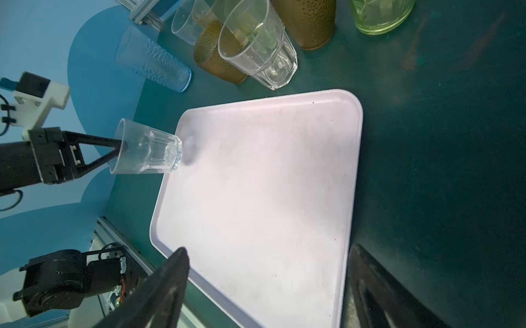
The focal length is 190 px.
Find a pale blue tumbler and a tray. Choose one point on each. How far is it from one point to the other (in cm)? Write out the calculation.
Pale blue tumbler: pixel (141, 56), depth ≈ 38.1 cm
Tray: pixel (256, 197), depth ≈ 25.6 cm
Offset across the image ≈ 34.3 cm
Depth offset = 38.1 - 25.6 = 12.5 cm
Total distance = sqrt(offset across the image^2 + depth offset^2) = sqrt(34.3^2 + 12.5^2) = 36.5 cm
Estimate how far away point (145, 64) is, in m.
0.39
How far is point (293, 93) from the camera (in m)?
0.26
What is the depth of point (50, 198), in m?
0.55
